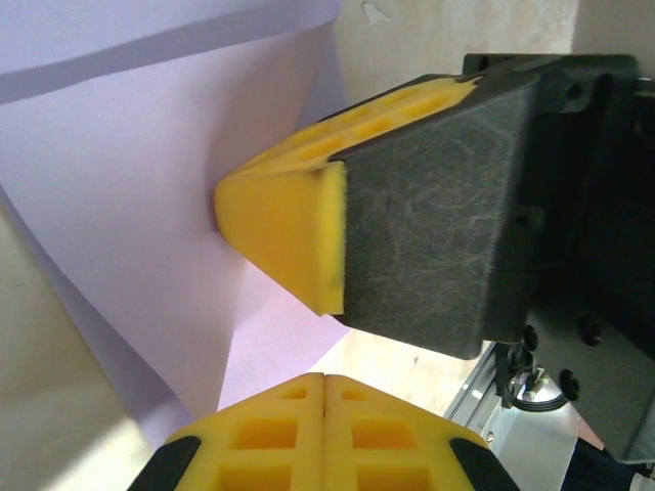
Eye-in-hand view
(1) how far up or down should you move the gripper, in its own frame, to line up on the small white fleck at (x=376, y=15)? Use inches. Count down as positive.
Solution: -3.3
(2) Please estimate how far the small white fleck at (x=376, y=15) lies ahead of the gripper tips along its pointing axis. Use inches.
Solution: 3.5
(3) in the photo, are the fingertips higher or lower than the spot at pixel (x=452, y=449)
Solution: Higher
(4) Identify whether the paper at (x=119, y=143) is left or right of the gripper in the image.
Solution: left
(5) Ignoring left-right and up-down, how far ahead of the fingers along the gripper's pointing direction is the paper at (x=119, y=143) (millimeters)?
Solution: 14
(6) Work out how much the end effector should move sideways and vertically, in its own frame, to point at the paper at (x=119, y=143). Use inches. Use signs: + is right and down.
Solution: -1.7, -2.2
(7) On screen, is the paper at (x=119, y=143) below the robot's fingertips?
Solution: No
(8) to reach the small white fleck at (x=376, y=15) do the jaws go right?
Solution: Yes
